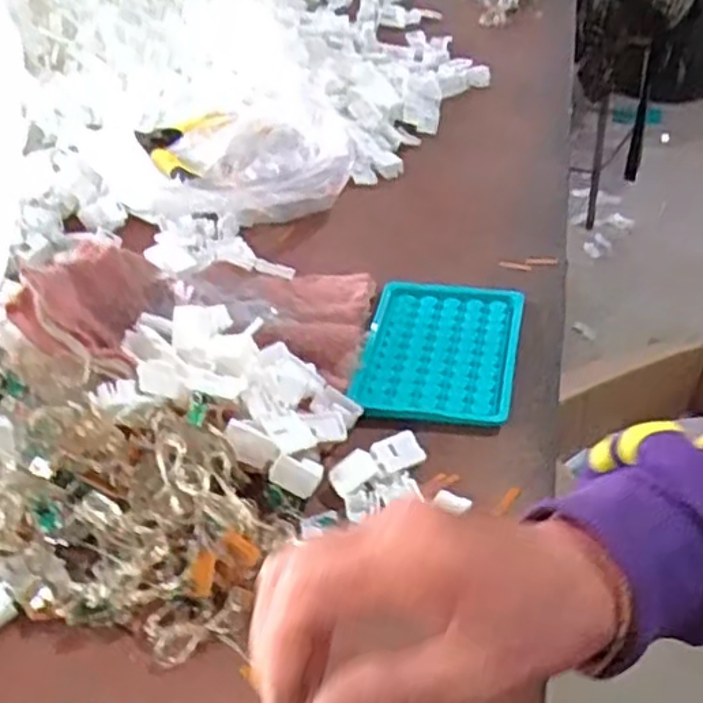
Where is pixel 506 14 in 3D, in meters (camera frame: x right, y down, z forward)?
(0.175, -0.370, 0.965)

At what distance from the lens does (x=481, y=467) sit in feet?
1.499

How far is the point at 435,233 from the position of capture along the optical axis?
2.355ft

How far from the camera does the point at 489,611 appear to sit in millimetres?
244

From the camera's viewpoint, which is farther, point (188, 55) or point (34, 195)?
point (188, 55)

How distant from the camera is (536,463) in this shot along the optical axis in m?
0.455

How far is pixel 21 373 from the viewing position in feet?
1.525

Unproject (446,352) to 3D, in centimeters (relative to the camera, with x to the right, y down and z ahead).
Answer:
(6.1, 0.2, 52.9)

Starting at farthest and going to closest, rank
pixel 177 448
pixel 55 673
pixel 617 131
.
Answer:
pixel 617 131 > pixel 177 448 > pixel 55 673

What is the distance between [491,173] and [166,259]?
11.36 inches

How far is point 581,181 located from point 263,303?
1579 mm

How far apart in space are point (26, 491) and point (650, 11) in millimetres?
1541

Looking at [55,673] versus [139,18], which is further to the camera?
[139,18]

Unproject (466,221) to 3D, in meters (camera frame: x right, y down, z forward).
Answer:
(0.100, -0.109, 0.724)

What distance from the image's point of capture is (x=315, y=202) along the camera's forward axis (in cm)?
66.5

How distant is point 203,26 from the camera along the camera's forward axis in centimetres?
87.9

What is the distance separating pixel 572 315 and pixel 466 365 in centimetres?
119.8

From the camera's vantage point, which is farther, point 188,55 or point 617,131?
point 617,131

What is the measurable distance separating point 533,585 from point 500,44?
2.662 ft

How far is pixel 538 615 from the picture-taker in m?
0.247

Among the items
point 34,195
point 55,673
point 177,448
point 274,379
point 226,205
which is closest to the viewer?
point 55,673

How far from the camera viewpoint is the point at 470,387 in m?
0.506

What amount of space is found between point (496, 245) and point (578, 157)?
1.662 m
